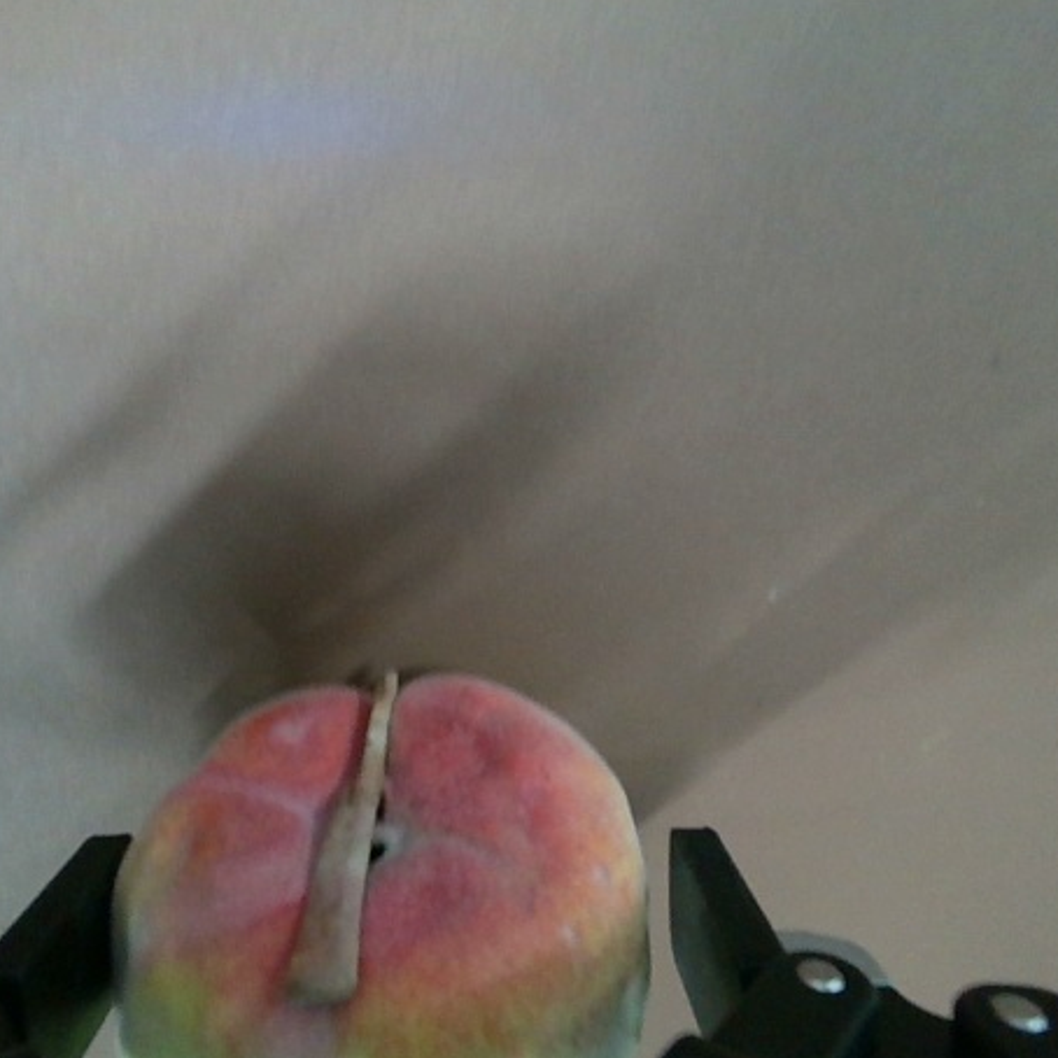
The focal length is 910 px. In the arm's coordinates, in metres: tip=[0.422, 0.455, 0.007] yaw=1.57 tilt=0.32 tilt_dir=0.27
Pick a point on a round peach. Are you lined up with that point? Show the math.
Round peach: pixel (383, 889)
Going straight down, the gripper lands at: (402, 796)
Offset right in the picture ≈ -0.004 m
Offset up in the picture ≈ 0.029 m (as if seen from straight overhead; perspective puts the point's pixel below the landing spot)
Picture right, in the arm's axes = (cos(yaw), sin(yaw)) = (cos(1.57), sin(1.57)) = (0.001, 1.000)
Picture up, in the arm's axes = (-sin(yaw), cos(yaw)) = (-1.000, 0.001)
Move = offset right · picture right + offset up · picture up = -0.004 · (0.001, 1.000) + 0.029 · (-1.000, 0.001) = (-0.029, -0.004) m
Goal = tip + move = (0.422, 0.455) + (-0.029, -0.004) = (0.393, 0.451) m
Length of the move = √((-0.029)² + (-0.004)²) = 0.029 m
Lined up (within 0.02 m)? 0.029 ≥ 0.02, so no
